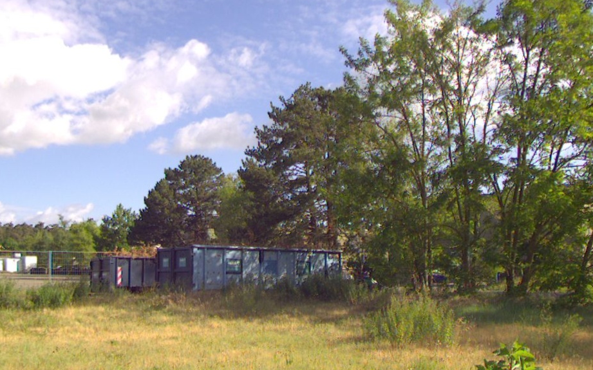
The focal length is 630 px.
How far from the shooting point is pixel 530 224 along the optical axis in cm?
1792

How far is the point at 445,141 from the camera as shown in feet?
70.3

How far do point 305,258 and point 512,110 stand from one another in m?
8.93

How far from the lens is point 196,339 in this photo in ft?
36.7

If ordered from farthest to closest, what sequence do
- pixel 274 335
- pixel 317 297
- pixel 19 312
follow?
pixel 317 297, pixel 19 312, pixel 274 335

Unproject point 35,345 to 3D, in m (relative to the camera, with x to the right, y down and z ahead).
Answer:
(-4.17, 2.46, 9.58)

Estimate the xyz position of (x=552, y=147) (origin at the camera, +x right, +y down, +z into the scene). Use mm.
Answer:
(7188, -974, 19229)

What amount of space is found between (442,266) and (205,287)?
714cm

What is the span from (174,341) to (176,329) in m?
1.75

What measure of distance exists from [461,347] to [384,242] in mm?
8987

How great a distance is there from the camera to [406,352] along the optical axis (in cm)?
1016

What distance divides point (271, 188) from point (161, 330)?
5041 centimetres

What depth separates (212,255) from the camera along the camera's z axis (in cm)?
2045

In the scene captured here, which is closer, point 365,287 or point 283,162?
point 365,287

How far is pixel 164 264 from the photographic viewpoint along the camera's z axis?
68.3 feet

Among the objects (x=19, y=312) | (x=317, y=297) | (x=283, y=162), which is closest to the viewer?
(x=19, y=312)

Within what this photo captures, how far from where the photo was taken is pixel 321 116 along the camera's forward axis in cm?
2267

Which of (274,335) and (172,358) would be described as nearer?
(172,358)

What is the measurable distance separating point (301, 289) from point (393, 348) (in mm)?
10035

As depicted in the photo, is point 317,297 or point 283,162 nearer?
point 317,297

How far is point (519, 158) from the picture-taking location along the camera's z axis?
17967 mm

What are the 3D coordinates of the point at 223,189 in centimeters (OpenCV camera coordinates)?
(-880, 55, 7595)

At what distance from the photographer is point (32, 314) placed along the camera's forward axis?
13.8 meters
